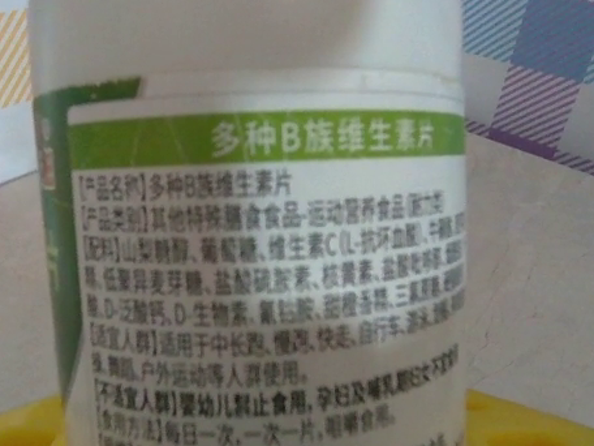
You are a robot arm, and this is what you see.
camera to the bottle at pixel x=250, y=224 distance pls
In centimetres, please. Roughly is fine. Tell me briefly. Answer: The distance between the lens and the bottle at pixel x=250, y=224 is 5 centimetres.
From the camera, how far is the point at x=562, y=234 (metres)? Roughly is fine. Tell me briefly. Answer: In camera coordinates, the point at x=562, y=234 has a depth of 0.50 metres.
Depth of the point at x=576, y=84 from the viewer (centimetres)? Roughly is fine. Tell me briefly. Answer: The camera sees the point at x=576, y=84 at a depth of 62 centimetres.
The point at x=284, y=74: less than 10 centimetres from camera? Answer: yes
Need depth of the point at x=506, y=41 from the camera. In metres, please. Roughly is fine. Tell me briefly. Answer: The estimated depth of the point at x=506, y=41 from the camera is 0.65 metres.
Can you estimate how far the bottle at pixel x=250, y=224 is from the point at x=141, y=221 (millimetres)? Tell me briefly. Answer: The distance of the point at x=141, y=221 from the bottle at pixel x=250, y=224 is about 10 millimetres.
